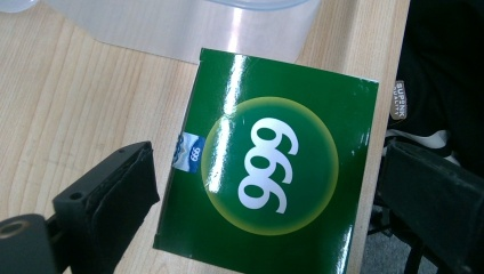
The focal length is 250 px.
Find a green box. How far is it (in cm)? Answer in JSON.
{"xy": [257, 216], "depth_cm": 9.5}
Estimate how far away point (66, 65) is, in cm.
18.9
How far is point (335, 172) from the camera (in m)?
0.096
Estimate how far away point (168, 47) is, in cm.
16.5
